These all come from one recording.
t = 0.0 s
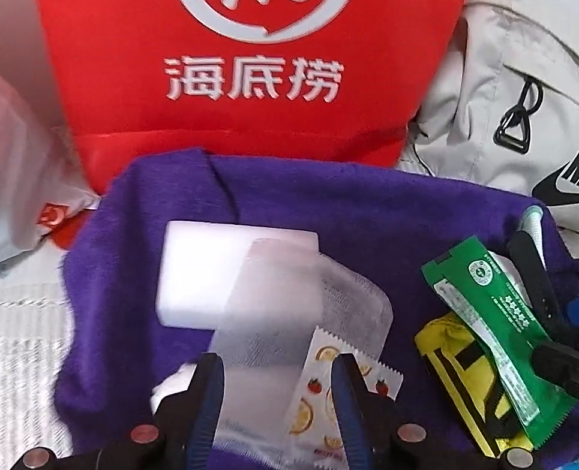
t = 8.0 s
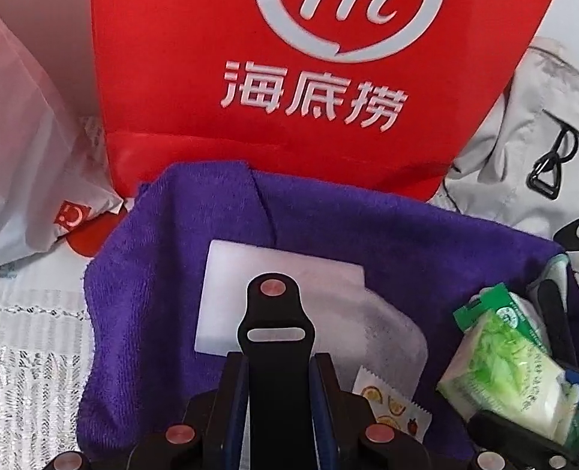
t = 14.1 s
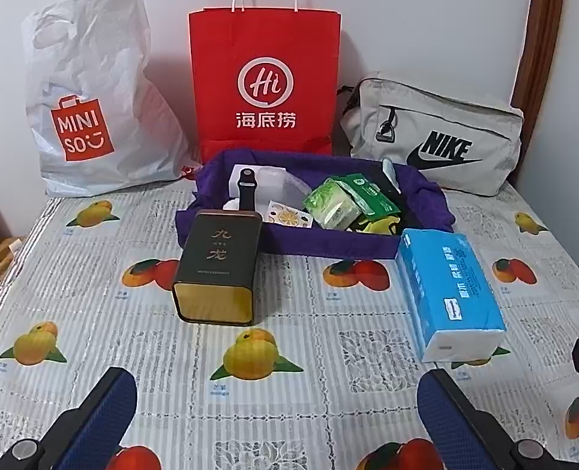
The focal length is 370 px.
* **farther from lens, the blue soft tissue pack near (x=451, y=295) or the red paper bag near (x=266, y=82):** red paper bag
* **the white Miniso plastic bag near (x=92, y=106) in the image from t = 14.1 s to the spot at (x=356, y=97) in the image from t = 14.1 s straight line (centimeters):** 46.3
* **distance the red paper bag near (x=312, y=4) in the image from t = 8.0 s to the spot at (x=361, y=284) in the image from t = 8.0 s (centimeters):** 13.5
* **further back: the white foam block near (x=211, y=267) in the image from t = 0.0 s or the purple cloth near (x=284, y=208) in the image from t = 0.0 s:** purple cloth
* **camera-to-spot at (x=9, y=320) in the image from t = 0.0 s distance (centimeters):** 17.1
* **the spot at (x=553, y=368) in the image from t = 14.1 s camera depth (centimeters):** 33.9
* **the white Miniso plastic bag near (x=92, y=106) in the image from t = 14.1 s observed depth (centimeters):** 43.6
